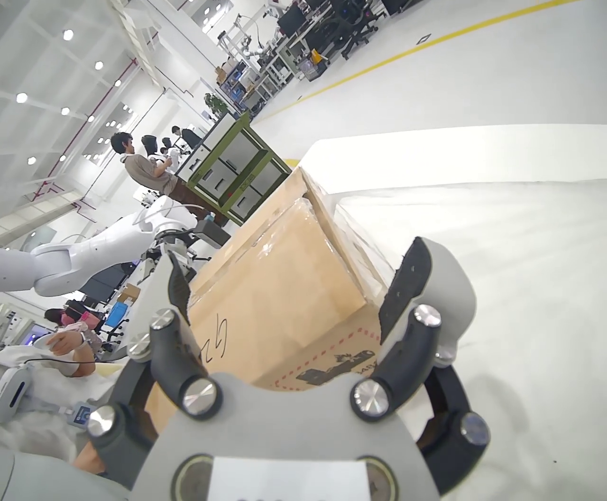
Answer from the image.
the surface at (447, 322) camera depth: 74 millimetres
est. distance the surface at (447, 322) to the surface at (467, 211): 271 millimetres
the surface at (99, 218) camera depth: 4920 millimetres
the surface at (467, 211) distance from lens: 278 millimetres
